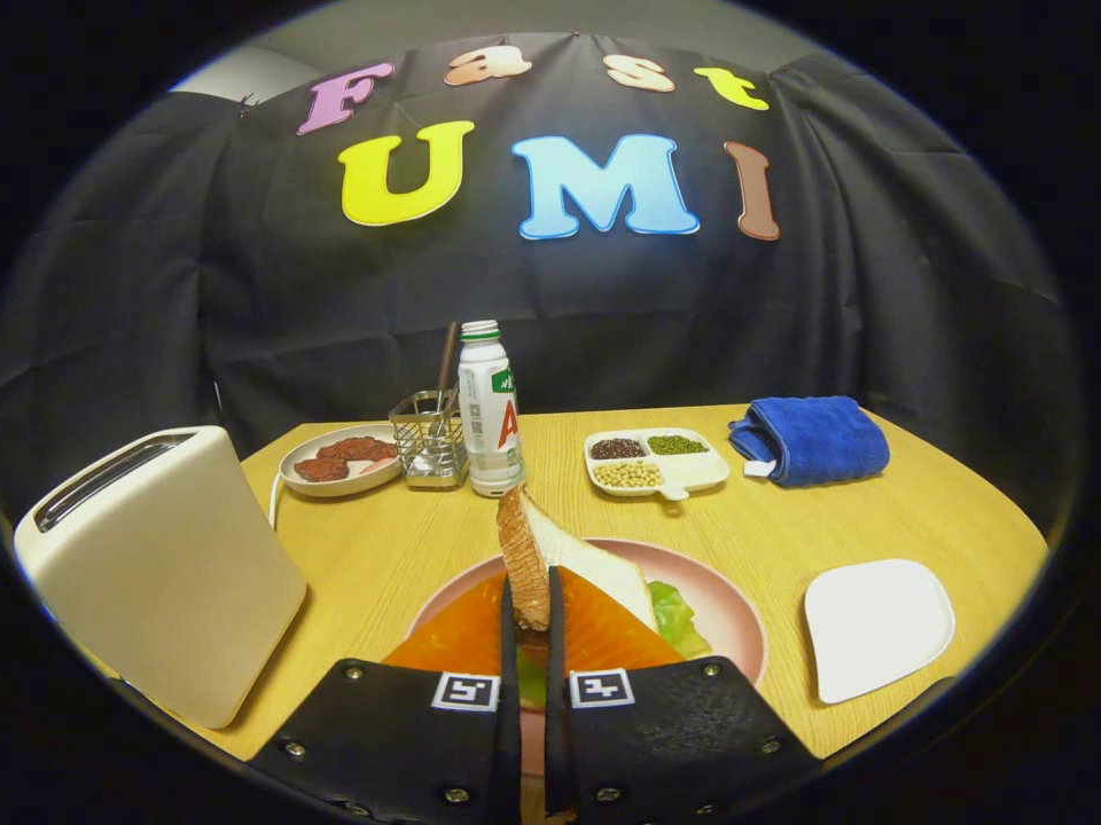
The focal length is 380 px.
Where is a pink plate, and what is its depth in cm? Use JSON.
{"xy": [726, 609], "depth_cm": 19.9}
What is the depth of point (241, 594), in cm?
16.0
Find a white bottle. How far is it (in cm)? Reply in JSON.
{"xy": [489, 409], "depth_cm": 38.0}
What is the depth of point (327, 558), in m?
0.309
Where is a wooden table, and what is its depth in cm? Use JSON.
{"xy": [365, 551], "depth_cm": 32.5}
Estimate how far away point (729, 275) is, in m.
0.685
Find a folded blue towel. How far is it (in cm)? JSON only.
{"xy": [811, 440], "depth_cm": 35.3}
